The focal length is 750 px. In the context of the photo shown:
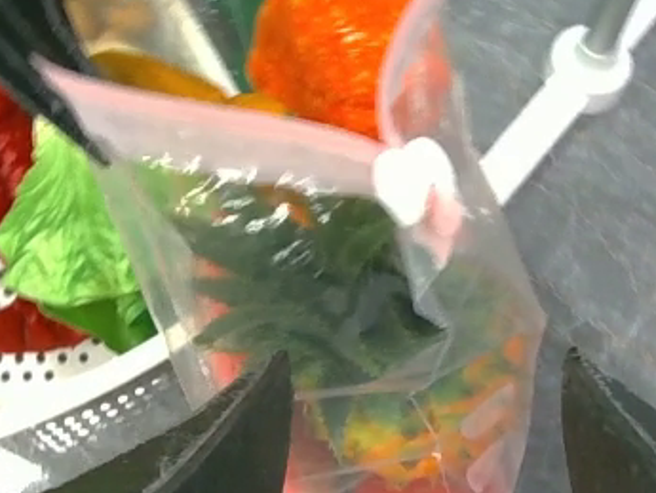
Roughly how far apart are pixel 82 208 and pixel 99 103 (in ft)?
0.77

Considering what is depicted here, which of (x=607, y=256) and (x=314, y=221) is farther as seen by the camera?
(x=607, y=256)

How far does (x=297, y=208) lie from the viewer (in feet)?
0.58

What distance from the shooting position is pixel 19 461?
448 mm

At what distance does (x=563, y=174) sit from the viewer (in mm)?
501

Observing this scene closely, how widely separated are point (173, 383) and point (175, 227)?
0.941ft

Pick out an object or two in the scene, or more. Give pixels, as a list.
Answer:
- bag [385, 335]

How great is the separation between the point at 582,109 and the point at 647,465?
1.488 ft

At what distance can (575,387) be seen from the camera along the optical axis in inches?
5.19

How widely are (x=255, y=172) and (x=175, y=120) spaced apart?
0.02 m

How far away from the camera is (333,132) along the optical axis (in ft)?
0.52

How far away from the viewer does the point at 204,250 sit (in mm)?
193

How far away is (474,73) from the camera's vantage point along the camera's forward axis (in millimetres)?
531

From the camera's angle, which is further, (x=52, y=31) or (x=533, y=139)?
(x=533, y=139)

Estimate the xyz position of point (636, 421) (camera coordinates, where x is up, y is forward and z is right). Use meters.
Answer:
(-0.026, 0.103, 0.045)

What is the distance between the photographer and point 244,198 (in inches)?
7.02

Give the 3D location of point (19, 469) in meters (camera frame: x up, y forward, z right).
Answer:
(-0.128, 0.447, -0.174)

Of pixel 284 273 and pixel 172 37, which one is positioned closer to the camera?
pixel 284 273
